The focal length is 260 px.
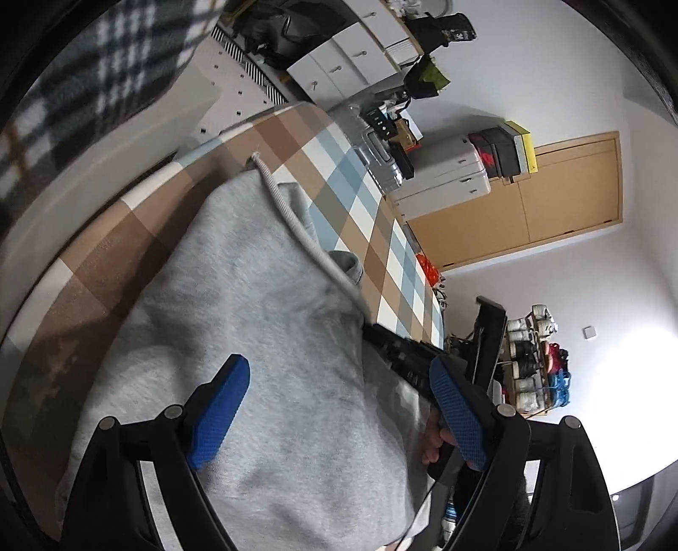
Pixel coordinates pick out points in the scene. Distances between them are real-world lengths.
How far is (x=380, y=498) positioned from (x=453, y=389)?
0.196m

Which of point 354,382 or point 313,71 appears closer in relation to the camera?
point 354,382

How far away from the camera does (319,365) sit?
0.664 ft

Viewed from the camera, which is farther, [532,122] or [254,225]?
[532,122]

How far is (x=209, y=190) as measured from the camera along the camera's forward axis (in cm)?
17.7

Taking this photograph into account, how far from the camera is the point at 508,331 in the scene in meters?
1.325

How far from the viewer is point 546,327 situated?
1177 mm

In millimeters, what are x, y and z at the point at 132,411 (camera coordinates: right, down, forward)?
(-96, 57, 82)

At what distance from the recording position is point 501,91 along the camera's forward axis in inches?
40.26

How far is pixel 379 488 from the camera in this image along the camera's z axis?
0.634 feet

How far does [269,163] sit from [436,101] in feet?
5.141

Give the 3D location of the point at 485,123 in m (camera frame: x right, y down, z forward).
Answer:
(0.933, -1.067, 1.233)

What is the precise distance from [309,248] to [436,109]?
165.2cm

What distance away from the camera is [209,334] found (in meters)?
0.126

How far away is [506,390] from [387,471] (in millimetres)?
1347

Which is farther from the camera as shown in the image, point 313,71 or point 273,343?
point 313,71

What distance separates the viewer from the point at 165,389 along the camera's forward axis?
9.9 centimetres

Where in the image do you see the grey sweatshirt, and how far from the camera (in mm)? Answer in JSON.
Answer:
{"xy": [263, 339], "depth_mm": 170}
